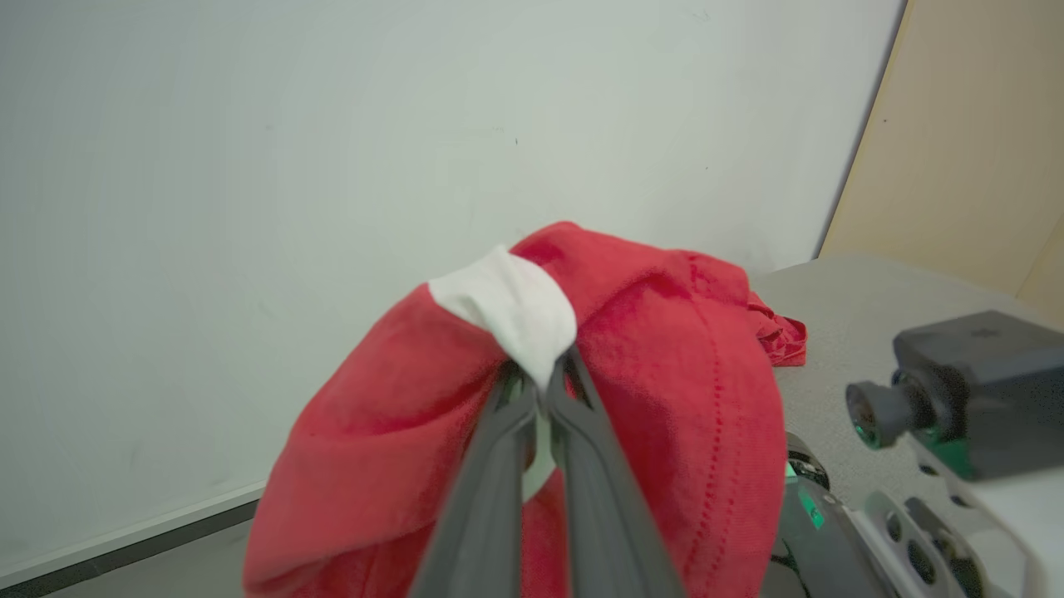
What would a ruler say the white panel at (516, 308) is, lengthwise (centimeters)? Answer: It's 3.3 centimetres long.
